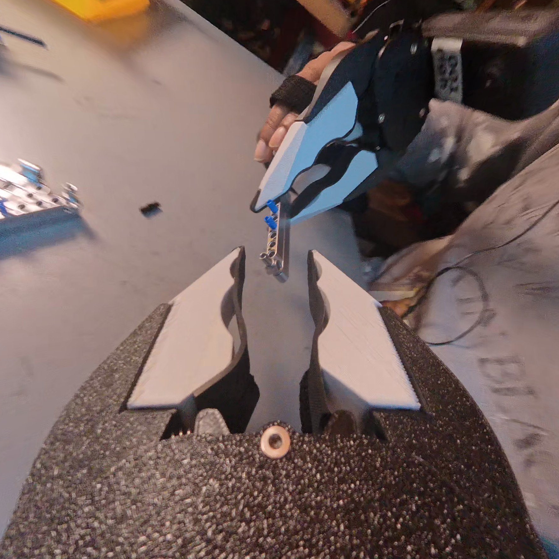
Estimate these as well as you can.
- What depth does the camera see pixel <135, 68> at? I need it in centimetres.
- 29 centimetres
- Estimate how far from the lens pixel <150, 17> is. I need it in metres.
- 0.37 metres
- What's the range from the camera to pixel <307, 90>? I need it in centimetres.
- 18 centimetres
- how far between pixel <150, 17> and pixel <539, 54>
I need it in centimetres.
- 48 centimetres
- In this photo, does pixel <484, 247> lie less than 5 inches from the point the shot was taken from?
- no
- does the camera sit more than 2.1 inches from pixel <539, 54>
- yes
